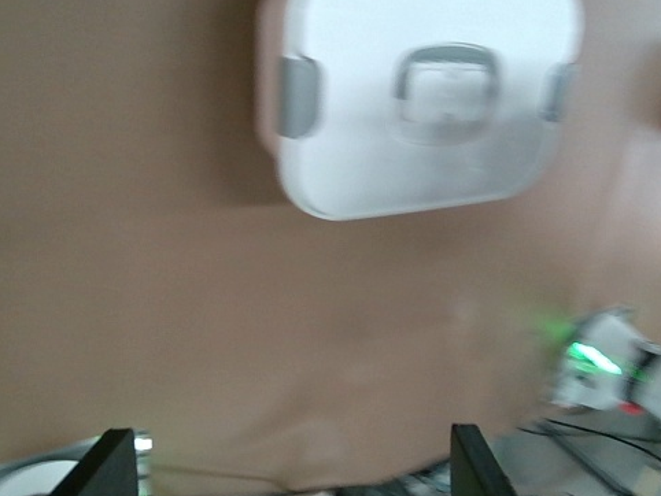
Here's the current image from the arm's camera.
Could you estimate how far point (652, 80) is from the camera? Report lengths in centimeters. 87.3 centimeters
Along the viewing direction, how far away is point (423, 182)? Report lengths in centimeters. 53.4 centimeters
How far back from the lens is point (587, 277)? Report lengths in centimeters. 102.6 centimeters
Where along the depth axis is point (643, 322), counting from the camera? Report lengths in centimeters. 121.1 centimeters
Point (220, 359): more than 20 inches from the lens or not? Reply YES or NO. YES
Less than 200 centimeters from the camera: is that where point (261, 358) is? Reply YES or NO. YES
